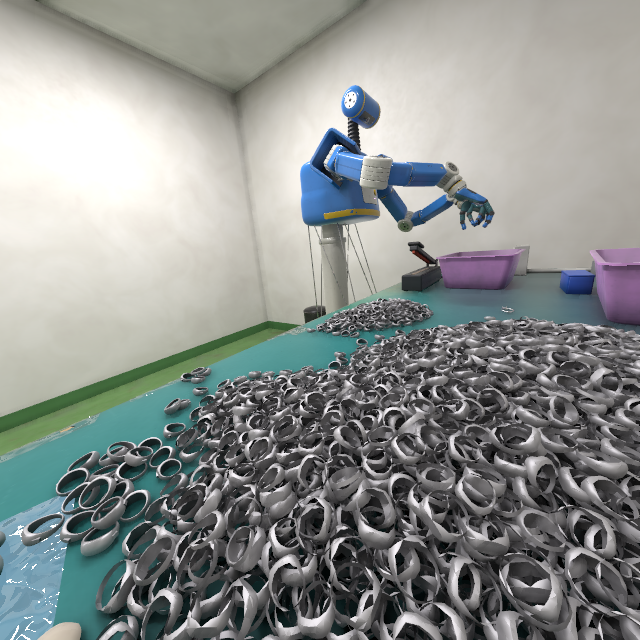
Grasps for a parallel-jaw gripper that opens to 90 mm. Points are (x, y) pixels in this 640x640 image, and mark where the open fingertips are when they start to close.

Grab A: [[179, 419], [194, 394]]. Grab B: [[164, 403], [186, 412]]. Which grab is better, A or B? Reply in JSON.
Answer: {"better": "B", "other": "slips"}

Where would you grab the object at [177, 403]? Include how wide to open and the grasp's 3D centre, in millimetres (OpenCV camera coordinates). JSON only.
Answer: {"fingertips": [[166, 420], [185, 397]], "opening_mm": 55, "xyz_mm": [-202, 124, 368]}

